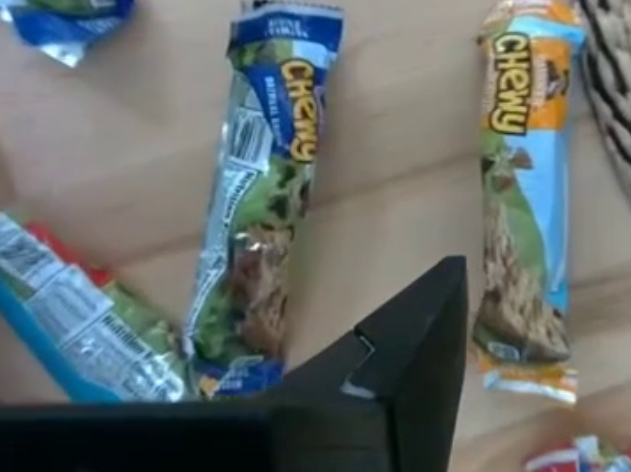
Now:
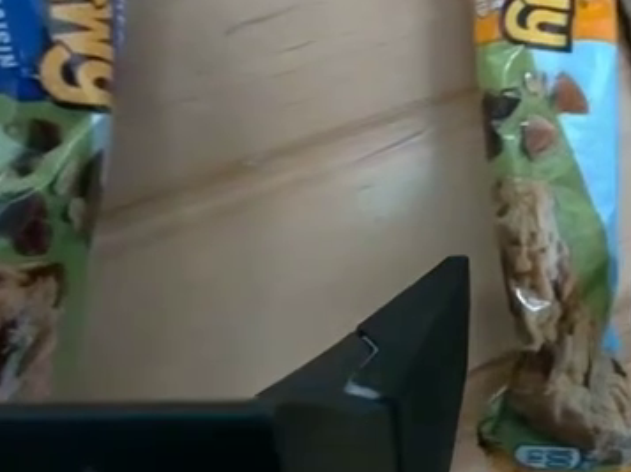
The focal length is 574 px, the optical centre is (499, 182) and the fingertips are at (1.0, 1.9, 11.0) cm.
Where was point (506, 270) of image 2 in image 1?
[484, 246]
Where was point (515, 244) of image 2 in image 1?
[486, 234]
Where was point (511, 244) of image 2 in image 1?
[486, 234]
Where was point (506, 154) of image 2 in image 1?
[487, 188]
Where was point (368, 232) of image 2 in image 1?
[430, 220]
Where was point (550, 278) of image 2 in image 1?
[500, 253]
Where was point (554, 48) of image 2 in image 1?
[516, 134]
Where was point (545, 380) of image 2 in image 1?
[496, 306]
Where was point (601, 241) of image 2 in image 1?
[538, 237]
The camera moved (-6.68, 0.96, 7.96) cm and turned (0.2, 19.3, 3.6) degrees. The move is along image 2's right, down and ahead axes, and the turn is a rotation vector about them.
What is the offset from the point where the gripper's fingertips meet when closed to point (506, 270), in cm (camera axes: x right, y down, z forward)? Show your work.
Match in image 1: (484, 246)
Lens distortion: small
Without the rotation = (484, 246) rotated by (-0.2, -19.3, -3.6) degrees = (286, 260)
Shift in x = 286 − 506 = -220 px
Pixels from centre = 286 − 499 = -213 px
Depth = (focal length × move right − pixels from centre × move ahead) ÷ shift = (574 × (-6.68) − (-213) × 7.96) ÷ (-220) = (-3834.32 − (-1695.48)) ÷ (-220) = -2138.84 ÷ (-220) = 9.7 cm
Right of the camera = (x − centre x) × depth ÷ focal length = (506 − 499) × 9.7 ÷ 574 = 0.1 cm
Down from the camera = (y − centre y) × depth ÷ focal length = (270 − 182) × 9.7 ÷ 574 = 1.5 cm
From the fingertips = (right, down, depth) − fingertips = (0.1, 1.5, 9.7) − (1.0, 1.9, 11.0) = (-0.9, -0.4, -1.3) cm
Would closing now pinch that exact spot? yes
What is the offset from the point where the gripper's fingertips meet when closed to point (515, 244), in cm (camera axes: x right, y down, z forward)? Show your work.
Match in image 1: (486, 234)
Lens distortion: small
Without the rotation = (486, 234) rotated by (-0.2, -19.3, -3.6) degrees = (287, 247)
Shift in x = 287 − 515 = -228 px
Pixels from centre = 287 − 499 = -212 px
Depth = (focal length × move right − pixels from centre × move ahead) ÷ shift = (574 × (-6.68) − (-212) × 7.96) ÷ (-228) = (-3834.32 − (-1687.52)) ÷ (-228) = -2146.8 ÷ (-228) = 9.4 cm
Right of the camera = (x − centre x) × depth ÷ focal length = (515 − 499) × 9.4 ÷ 574 = 0.3 cm
Down from the camera = (y − centre y) × depth ÷ focal length = (244 − 182) × 9.4 ÷ 574 = 1.0 cm
From the fingertips = (right, down, depth) − fingertips = (0.3, 1.0, 9.4) − (1.0, 1.9, 11.0) = (-0.7, -0.9, -1.6) cm
Would closing now pinch that exact spot? maybe
